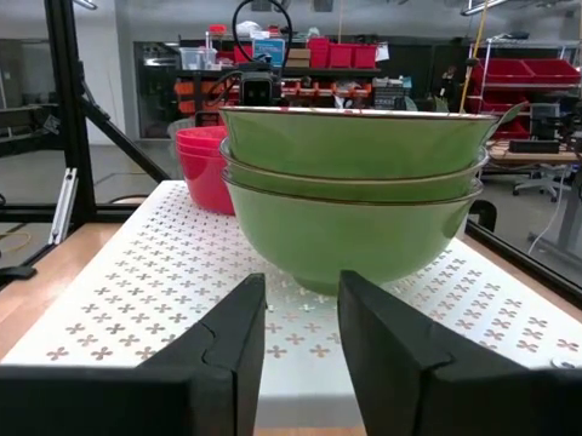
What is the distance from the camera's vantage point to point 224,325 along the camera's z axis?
72 millimetres

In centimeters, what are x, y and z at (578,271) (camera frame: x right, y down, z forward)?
(180.3, 34.1, 259.8)

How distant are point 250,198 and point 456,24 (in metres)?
5.69

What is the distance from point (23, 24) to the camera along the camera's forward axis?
14.998 feet

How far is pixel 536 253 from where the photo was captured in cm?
285.8

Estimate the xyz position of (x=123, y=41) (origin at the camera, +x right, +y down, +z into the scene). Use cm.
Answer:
(-213.2, -223.4, 478.7)

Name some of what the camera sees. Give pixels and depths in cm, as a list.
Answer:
- green round bowls [357,193]: 16.4 cm

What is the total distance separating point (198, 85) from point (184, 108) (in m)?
0.26

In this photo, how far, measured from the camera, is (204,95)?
2.79m

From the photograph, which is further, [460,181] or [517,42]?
[517,42]

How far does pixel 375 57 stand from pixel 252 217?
2.38 meters

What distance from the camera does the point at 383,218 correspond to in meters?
0.17

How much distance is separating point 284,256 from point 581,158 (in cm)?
271.6

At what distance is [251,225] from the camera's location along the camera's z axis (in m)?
0.19

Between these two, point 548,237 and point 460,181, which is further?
point 548,237

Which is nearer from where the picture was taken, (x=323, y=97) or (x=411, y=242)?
(x=411, y=242)

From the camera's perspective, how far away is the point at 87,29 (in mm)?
4737

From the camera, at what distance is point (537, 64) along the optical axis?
442.5 cm
